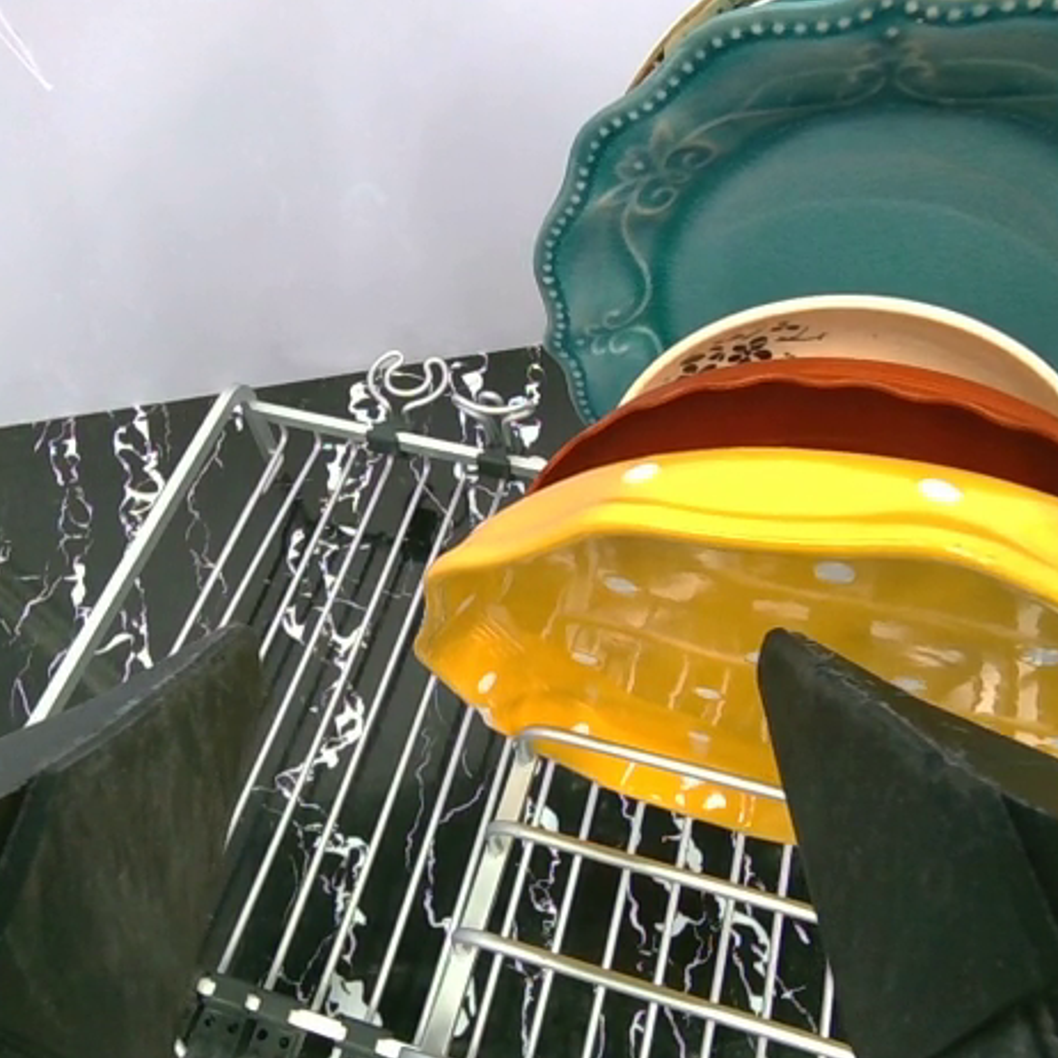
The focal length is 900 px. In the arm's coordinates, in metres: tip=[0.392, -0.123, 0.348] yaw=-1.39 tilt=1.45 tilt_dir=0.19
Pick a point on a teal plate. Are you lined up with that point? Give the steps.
Teal plate: pixel (1024, 161)
Spot straight below the gripper: (548, 969)
Offset right in the picture ≈ 0.121 m
Offset up in the picture ≈ 0.130 m
Picture right, in the arm's axes = (cos(yaw), sin(yaw)) = (cos(-1.39), sin(-1.39)) = (0.180, -0.984)
Picture up, in the arm's axes = (-sin(yaw), cos(yaw)) = (0.984, 0.180)
Move = offset right × picture right + offset up × picture up = 0.121 × (0.180, -0.984) + 0.130 × (0.984, 0.180) = (0.150, -0.096) m
Goal = tip + move = (0.392, -0.123) + (0.150, -0.096) = (0.542, -0.219) m
Length of the move = √(0.150² + (-0.096)²) = 0.178 m
Lined up (within 0.02 m)? 0.178 ≥ 0.02, so no
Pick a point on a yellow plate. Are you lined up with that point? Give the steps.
Yellow plate: pixel (777, 543)
Spot straight below the gripper: (548, 969)
Offset right in the picture ≈ 0.039 m
Offset up in the picture ≈ 0.007 m
Picture right, in the arm's axes = (cos(yaw), sin(yaw)) = (cos(-1.39), sin(-1.39)) = (0.180, -0.984)
Picture up, in the arm's axes = (-sin(yaw), cos(yaw)) = (0.984, 0.180)
Move = offset right × picture right + offset up × picture up = 0.039 × (0.180, -0.984) + 0.007 × (0.984, 0.180) = (0.014, -0.037) m
Goal = tip + move = (0.392, -0.123) + (0.014, -0.037) = (0.406, -0.160) m
Length of the move = √(0.014² + (-0.037)²) = 0.040 m
Lined up (within 0.02 m)? 0.040 ≥ 0.02, so no
